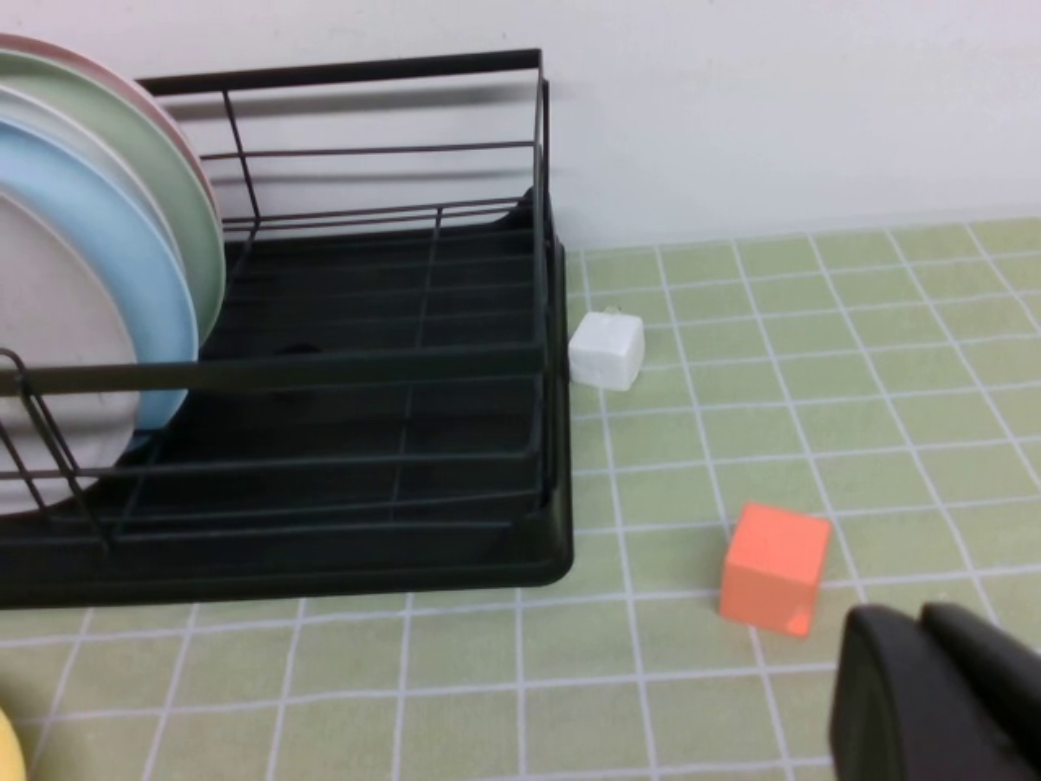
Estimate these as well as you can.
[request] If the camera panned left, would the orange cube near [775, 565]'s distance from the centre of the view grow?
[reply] yes
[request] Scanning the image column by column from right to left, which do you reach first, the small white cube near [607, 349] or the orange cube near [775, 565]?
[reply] the orange cube
